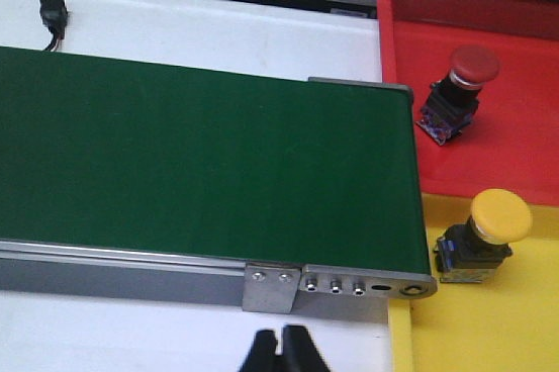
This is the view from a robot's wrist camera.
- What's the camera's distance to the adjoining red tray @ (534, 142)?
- Around 44.8 centimetres.
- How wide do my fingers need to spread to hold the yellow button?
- Around 3.7 centimetres.
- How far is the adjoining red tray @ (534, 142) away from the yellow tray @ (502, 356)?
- Around 21.0 centimetres.
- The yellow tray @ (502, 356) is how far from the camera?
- Around 34.1 centimetres.
